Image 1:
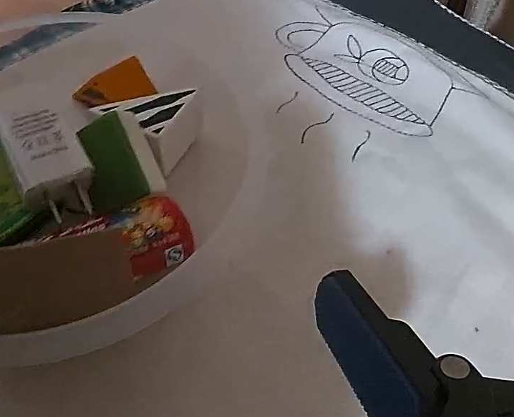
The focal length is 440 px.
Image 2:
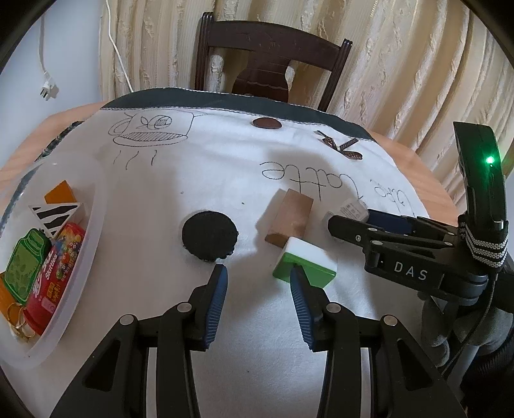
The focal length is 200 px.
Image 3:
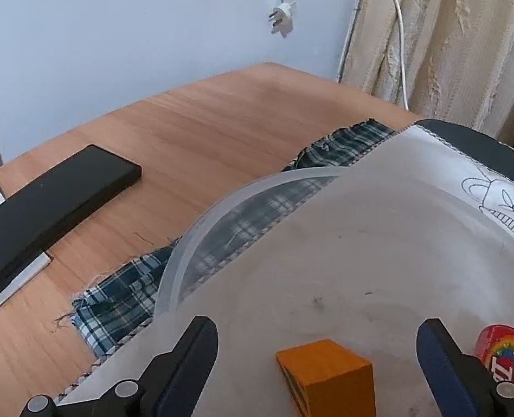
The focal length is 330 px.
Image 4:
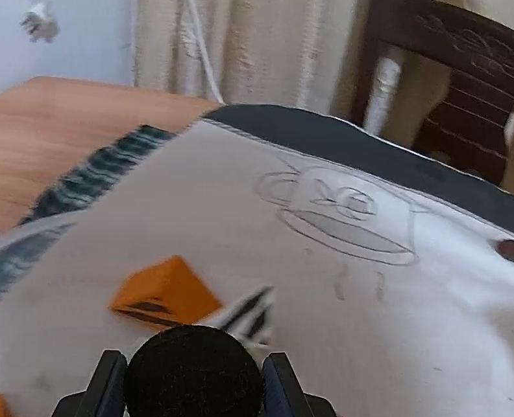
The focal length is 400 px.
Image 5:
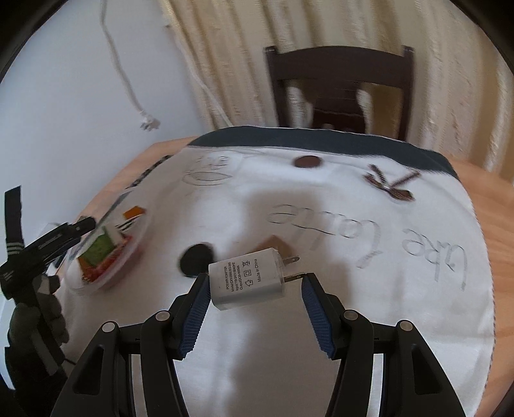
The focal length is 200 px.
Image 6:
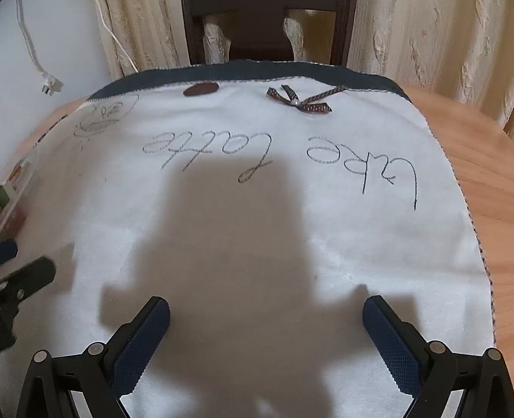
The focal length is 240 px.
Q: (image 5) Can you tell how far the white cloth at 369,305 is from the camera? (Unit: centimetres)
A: 13.9 cm
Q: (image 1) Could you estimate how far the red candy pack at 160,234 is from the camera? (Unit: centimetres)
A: 15.7 cm
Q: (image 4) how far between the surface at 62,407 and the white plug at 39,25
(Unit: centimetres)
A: 56.7 cm
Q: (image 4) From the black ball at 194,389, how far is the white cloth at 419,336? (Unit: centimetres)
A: 17.2 cm
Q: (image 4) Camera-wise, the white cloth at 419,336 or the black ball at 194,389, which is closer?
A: The black ball
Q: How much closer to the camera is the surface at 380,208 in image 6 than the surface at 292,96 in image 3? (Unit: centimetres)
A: 27.8 cm
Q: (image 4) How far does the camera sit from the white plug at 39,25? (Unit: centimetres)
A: 47.1 cm
